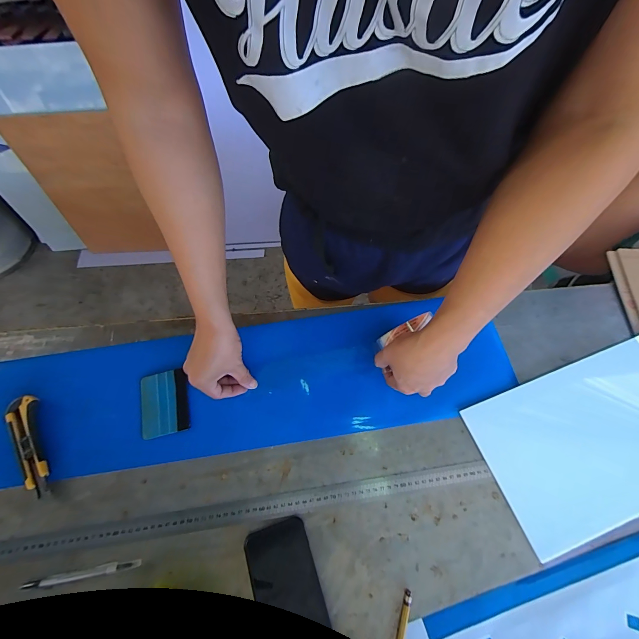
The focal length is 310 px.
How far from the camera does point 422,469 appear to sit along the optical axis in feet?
1.48

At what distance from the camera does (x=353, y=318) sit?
1.821 ft

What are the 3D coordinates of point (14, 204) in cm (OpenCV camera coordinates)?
(-128.5, -48.6, 132.6)

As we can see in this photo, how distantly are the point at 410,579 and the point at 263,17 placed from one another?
57.6 cm

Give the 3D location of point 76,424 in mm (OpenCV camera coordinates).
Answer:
(-371, 160, 480)

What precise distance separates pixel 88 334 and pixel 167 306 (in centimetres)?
94.5

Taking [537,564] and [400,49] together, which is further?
[537,564]

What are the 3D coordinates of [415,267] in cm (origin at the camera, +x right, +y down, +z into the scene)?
(14.6, -8.0, 48.2)

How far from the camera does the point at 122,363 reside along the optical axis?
20.56 inches

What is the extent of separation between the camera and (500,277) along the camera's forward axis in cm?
29.2

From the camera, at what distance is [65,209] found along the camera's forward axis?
1266mm

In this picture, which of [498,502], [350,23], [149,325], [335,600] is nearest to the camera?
[350,23]

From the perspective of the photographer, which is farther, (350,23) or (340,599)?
(340,599)

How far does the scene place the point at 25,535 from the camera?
0.43 meters

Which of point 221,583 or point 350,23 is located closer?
point 350,23

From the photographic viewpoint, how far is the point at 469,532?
0.42 m

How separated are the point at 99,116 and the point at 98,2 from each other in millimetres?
1300

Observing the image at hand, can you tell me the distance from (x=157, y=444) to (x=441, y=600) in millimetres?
434

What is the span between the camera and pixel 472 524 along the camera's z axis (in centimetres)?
42.4

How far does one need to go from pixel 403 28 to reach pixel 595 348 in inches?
21.69

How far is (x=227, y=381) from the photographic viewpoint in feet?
1.61

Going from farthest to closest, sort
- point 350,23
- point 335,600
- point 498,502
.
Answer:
1. point 498,502
2. point 335,600
3. point 350,23

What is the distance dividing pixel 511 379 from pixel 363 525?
0.31 meters
